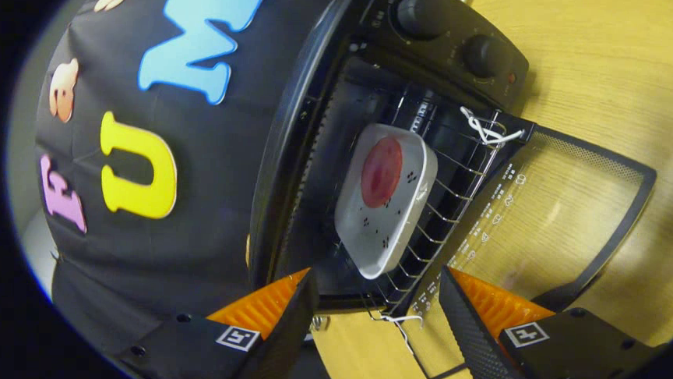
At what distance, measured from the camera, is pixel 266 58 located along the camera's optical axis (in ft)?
1.665

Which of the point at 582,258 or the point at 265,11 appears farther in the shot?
the point at 265,11

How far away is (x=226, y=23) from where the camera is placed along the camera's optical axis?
43.8 centimetres

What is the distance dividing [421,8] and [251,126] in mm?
540

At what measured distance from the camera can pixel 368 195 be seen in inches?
10.12

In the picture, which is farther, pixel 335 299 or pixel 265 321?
pixel 335 299

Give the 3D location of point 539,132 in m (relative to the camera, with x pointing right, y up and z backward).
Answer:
(0.146, 0.045, -0.134)

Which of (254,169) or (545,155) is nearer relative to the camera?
(545,155)

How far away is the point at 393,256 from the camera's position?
7.94 inches

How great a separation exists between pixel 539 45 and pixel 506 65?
0.090 metres

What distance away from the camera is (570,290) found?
9.5cm

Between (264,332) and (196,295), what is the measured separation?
0.883m

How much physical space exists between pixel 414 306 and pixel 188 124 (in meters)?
0.636

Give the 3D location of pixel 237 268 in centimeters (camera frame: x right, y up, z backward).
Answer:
(-32.3, -28.9, -71.9)

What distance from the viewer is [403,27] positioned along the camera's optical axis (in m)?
0.111

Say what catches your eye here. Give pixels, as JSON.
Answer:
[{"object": "light wooden table", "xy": [617, 55]}, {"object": "black toaster oven", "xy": [344, 79]}, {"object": "white square dish", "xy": [387, 227]}, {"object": "wire rack", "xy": [449, 196]}]

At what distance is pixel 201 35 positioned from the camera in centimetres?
43.7

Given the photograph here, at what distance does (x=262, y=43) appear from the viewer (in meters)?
0.486
